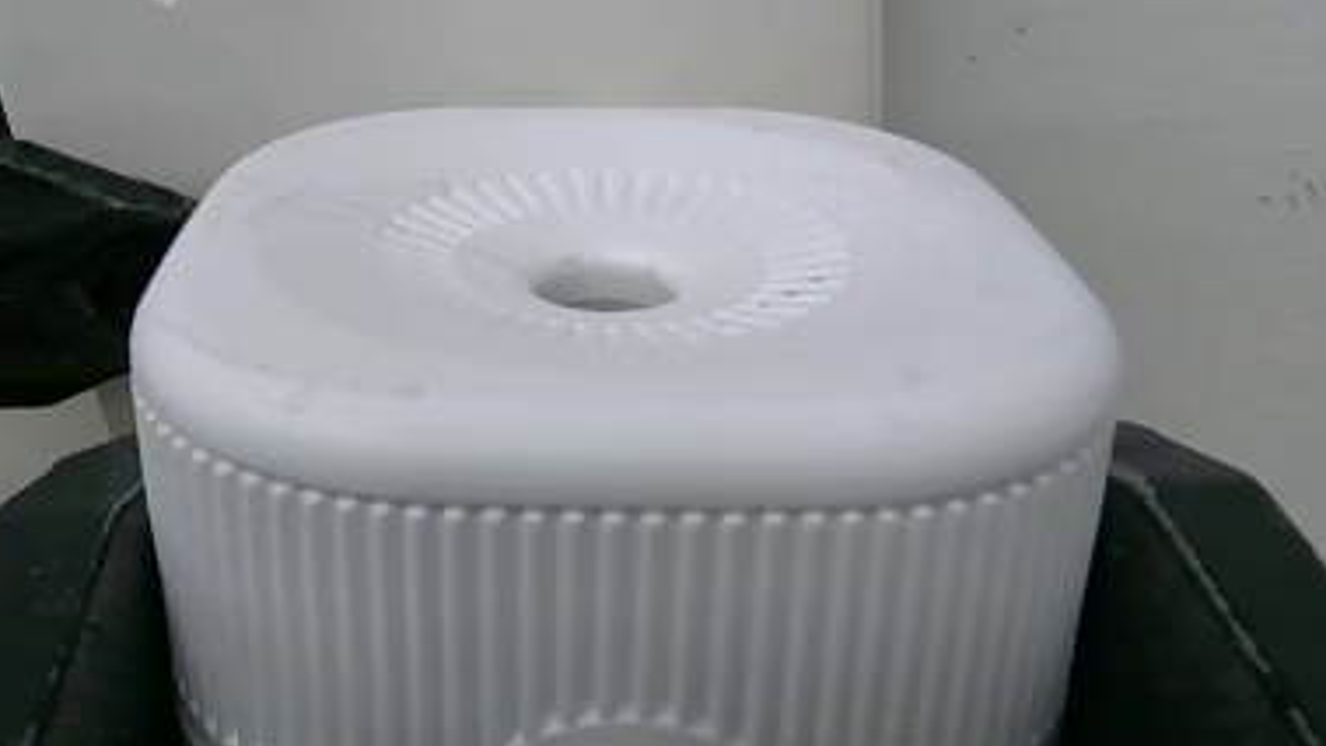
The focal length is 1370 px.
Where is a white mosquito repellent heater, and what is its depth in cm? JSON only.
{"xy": [614, 485], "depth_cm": 6.4}
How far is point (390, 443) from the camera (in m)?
0.065
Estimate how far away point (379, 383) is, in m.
0.067
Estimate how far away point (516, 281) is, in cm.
8.4
